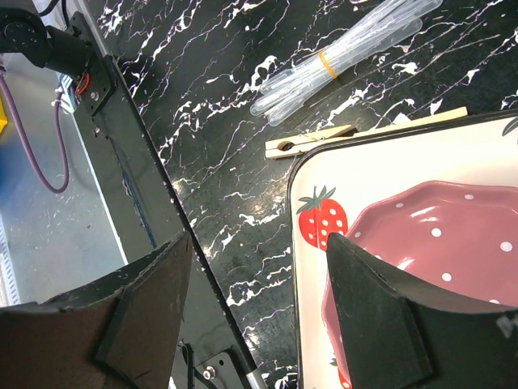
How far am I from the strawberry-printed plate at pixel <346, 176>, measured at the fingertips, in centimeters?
16.6
